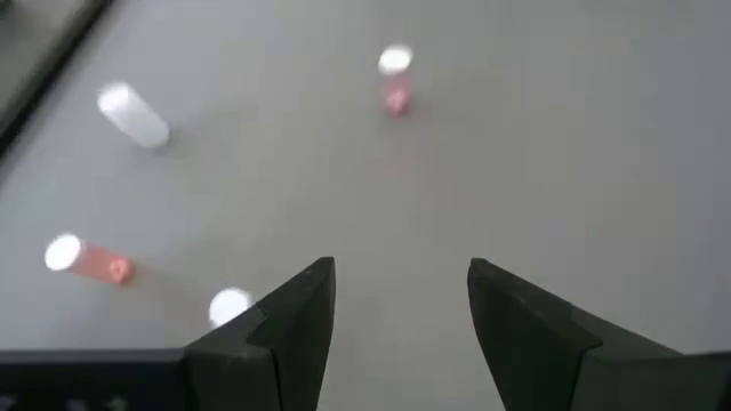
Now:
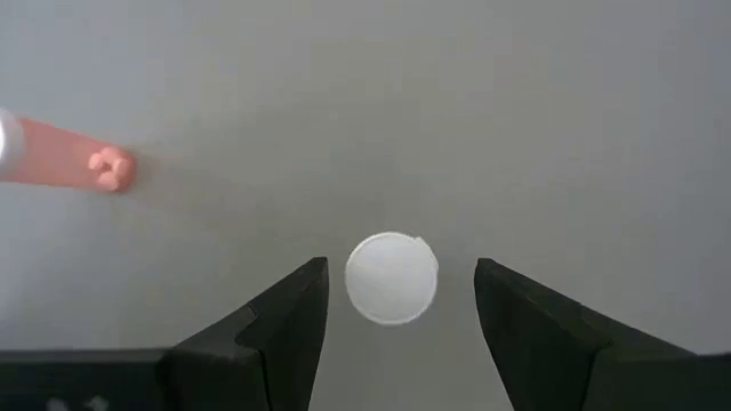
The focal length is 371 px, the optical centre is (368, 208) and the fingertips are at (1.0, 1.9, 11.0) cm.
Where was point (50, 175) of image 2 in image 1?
[90, 271]
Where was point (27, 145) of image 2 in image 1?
[87, 254]
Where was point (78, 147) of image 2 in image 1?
[107, 257]
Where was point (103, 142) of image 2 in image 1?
[119, 255]
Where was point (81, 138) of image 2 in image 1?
[109, 252]
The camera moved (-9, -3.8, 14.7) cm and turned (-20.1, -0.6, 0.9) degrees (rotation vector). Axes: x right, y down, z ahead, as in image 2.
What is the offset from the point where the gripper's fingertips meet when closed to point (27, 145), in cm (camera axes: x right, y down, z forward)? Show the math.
Match in image 1: (87, 254)
Lens distortion: too large to triangulate
Estimated depth ~ 14.1 cm
Right of the camera = (x - centre x) * depth / focal length = (27 - 368) * 14.1 / 371 = -13.0 cm
Down from the camera = (y - centre y) * depth / focal length = (145 - 208) * 14.1 / 371 = -2.4 cm
From the fingertips = (right, down, depth) - fingertips = (-13.0, -2.4, 14.1) - (1.0, 1.9, 11.0) = (-14.0, -4.3, 3.1) cm
Between the fingers? no
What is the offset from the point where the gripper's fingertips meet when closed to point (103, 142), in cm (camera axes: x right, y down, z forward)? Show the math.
Match in image 1: (119, 255)
Lens distortion: small, but the point shifts too little to triangulate reliably
Estimated depth ~ 18.4 cm
Right of the camera ~ -13.3 cm
Down from the camera ~ -3.3 cm
From the fingertips = (right, down, depth) - fingertips = (-13.3, -3.3, 18.4) - (1.0, 1.9, 11.0) = (-14.3, -5.2, 7.4) cm
Between the fingers? no
